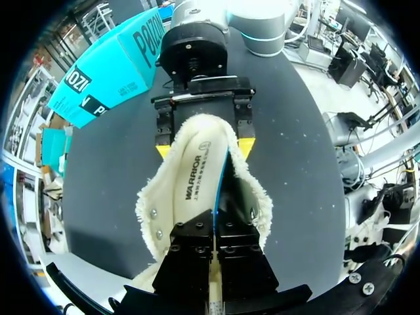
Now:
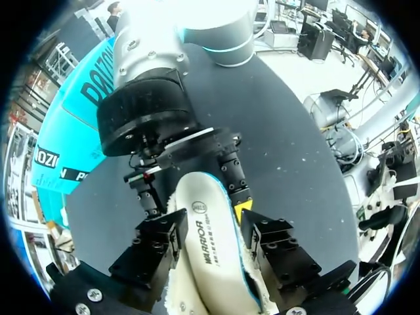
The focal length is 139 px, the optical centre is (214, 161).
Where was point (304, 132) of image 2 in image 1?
[310, 118]
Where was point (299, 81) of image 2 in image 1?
[321, 99]
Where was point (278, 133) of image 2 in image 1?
[288, 111]
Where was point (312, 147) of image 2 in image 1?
[314, 131]
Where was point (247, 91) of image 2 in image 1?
[269, 76]
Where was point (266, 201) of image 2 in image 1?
[266, 157]
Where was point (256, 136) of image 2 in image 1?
[269, 107]
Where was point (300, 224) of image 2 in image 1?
[294, 192]
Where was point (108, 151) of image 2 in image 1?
[165, 55]
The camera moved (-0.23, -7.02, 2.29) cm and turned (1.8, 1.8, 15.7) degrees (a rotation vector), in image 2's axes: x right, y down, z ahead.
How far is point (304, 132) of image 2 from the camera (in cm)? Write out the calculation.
Same point in image 1: (310, 118)
Lens distortion: too large to triangulate
Estimated depth ≈ 18.6 cm
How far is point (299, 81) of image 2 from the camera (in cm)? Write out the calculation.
Same point in image 1: (321, 99)
Lens distortion: too large to triangulate
Estimated depth ≈ 108.9 cm
